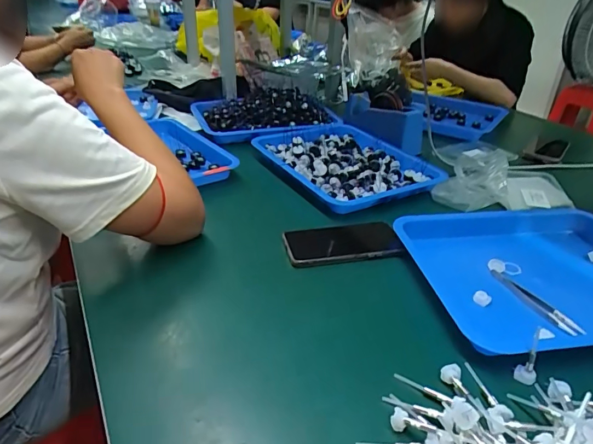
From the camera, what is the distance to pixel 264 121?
3.238 feet

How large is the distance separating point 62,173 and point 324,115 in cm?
68.4

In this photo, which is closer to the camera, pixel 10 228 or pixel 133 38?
pixel 10 228

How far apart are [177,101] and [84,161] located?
674 mm

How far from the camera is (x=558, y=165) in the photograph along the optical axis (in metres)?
0.865

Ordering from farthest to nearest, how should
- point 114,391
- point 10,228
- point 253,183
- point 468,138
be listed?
point 468,138 → point 253,183 → point 10,228 → point 114,391

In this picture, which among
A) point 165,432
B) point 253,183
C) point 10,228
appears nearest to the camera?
point 165,432

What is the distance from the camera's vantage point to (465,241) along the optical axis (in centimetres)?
60.3

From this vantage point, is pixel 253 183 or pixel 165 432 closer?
pixel 165 432

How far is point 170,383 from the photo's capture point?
414mm

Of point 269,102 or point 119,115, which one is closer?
point 119,115

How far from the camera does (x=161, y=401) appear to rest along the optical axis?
1.289 ft

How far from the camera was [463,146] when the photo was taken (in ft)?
3.025

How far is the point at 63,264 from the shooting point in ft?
2.322

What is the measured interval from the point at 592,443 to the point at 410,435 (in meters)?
0.129

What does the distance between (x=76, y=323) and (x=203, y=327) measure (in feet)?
1.007

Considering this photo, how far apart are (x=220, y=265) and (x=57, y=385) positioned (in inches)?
11.34

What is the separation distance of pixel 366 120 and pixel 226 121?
31.4 centimetres

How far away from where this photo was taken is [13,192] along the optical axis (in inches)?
16.24

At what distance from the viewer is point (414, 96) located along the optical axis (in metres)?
1.258

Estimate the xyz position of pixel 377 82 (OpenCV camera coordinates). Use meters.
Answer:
(0.222, -0.382, 1.154)

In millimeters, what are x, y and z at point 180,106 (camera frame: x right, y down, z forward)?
(-292, -293, 1065)

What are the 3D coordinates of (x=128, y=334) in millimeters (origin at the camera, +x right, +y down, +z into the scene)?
(-183, 123, 458)
